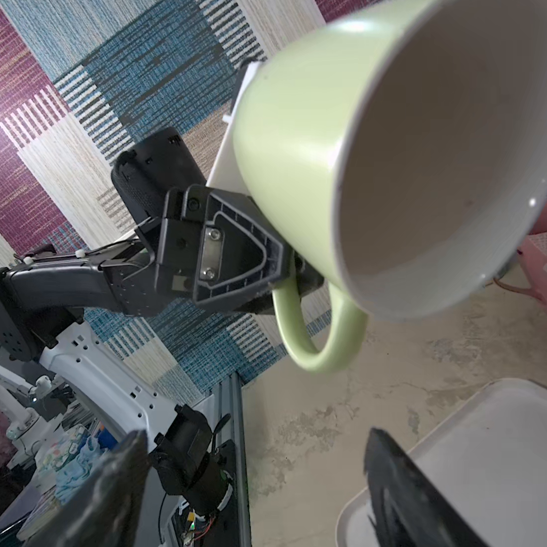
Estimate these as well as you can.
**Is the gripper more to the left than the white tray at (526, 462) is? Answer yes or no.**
Yes.

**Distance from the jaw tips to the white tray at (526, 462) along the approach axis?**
Still 13.8 centimeters.

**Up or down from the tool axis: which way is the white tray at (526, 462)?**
The gripper should go down.

